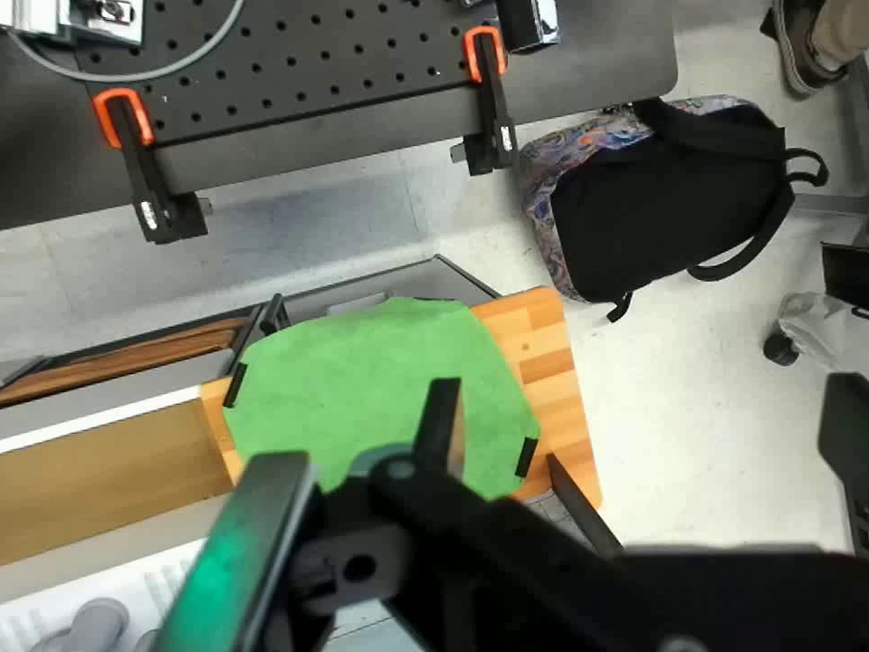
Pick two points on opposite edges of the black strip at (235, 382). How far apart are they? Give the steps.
Real size ≈ 4.5 cm
Edge pixels: (227, 407), (243, 362)
Apparent size = √((243 - 227)² + (407 - 362)²) = 48 px
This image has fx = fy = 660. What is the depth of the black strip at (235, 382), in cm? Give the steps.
Distance = focal length · real size / apparent size = 660 · 4.5 / 48 = 61.9 cm
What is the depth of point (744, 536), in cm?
155.5
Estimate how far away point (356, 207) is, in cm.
118.9
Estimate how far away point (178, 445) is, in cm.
77.3
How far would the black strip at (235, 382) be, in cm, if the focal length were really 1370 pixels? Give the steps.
Distance = focal length · real size / apparent size = 1370 · 4.5 / 48 = 128.4 cm
